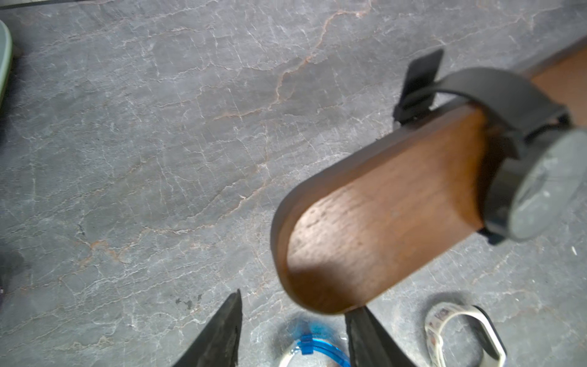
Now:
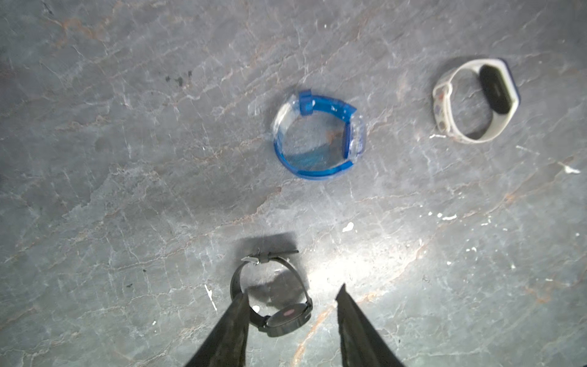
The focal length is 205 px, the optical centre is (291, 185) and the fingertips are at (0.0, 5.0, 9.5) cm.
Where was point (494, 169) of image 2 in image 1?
out of view
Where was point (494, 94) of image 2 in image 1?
[481, 338]
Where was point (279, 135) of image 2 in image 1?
out of view
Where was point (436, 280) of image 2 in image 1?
out of view
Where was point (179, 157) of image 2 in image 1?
out of view
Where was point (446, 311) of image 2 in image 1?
out of view
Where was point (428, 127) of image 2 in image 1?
[424, 361]
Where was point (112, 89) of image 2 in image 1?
[122, 309]
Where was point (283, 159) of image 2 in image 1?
out of view
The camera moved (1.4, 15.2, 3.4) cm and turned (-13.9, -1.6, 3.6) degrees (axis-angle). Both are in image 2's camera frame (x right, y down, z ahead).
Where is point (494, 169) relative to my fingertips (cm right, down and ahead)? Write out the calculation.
Same point in image 1: out of view, so can't triangulate
Depth ≈ 19.6 cm
Right of the camera = (x − centre x) × depth / focal length = (494 − 291) × 19.6 / 205 = 19.4 cm
Down from the camera = (y − centre y) × depth / focal length = (169 − 185) × 19.6 / 205 = -1.5 cm
Offset = (right, down, depth) − fingertips = (19.4, -1.5, 19.6) − (0.0, 5.0, 9.5) = (19.4, -6.5, 10.1) cm
Would closing now pinch that exact spot? no
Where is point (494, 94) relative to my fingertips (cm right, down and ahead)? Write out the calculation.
Same point in image 1: (481, 338)
Lens distortion: small, but non-square pixels can throw off triangulation
Depth ≈ 18.4 cm
Right of the camera ≈ 18.2 cm
Down from the camera ≈ -7.7 cm
Offset = (right, down, depth) − fingertips = (18.2, -7.7, 18.4) − (0.0, 5.0, 9.5) = (18.2, -12.7, 8.9) cm
Would closing now pinch that exact spot? no
